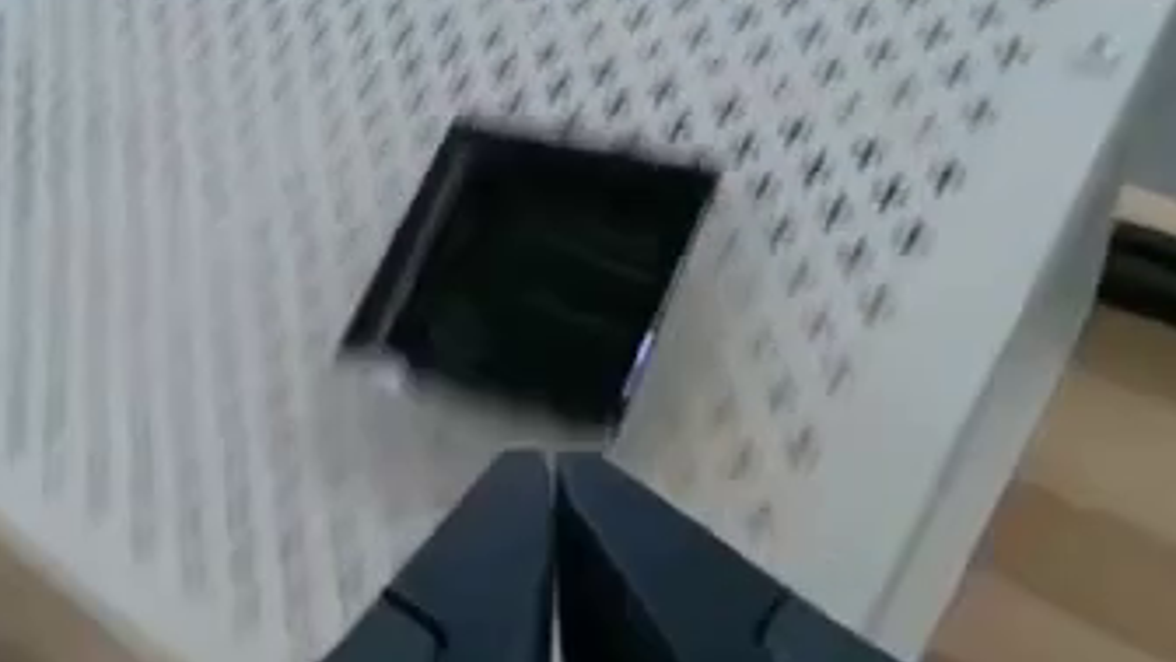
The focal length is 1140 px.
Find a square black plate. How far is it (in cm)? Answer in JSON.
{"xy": [523, 278], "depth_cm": 23.8}
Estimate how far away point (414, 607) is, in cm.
7.2
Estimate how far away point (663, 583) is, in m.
0.076
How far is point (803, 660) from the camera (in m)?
0.066
